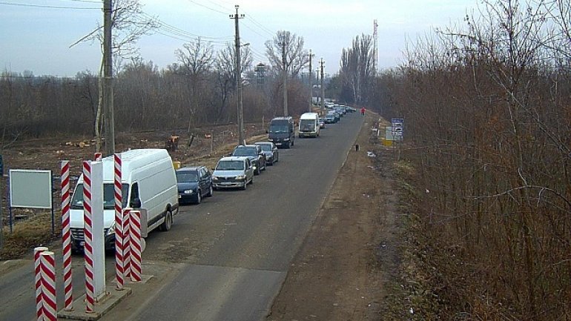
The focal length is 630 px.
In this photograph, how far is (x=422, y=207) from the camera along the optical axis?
23.0 meters

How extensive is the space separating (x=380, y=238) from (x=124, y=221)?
25.8ft

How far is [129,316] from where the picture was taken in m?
11.2

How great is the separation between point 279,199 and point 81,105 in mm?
44505

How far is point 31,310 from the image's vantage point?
38.1ft

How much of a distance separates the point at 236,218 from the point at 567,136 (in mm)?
12493

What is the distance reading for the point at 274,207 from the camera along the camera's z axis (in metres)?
23.7

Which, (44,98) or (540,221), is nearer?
(540,221)

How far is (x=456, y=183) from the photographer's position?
2028 cm

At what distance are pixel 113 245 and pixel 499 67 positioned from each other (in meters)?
10.1

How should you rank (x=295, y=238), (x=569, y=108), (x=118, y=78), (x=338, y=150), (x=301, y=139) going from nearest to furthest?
(x=569, y=108), (x=295, y=238), (x=338, y=150), (x=301, y=139), (x=118, y=78)

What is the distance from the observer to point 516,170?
12188 millimetres

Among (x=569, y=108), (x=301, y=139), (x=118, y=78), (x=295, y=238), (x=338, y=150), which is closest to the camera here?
(x=569, y=108)

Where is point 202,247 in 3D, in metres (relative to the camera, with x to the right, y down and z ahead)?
(-2.23, 2.36, 16.86)

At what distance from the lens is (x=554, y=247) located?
12445 millimetres

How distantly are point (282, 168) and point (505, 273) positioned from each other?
2451 centimetres

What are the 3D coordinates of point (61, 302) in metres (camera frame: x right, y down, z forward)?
(-4.33, 2.75, 12.07)

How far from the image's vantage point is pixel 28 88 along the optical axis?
64.2 meters

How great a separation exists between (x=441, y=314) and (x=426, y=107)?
12.3 meters

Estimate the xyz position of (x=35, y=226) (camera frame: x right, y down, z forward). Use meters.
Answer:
(-7.51, 1.99, 18.83)

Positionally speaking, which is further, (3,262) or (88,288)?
(3,262)

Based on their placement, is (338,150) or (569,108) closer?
(569,108)

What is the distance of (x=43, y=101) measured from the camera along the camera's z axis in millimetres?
62688
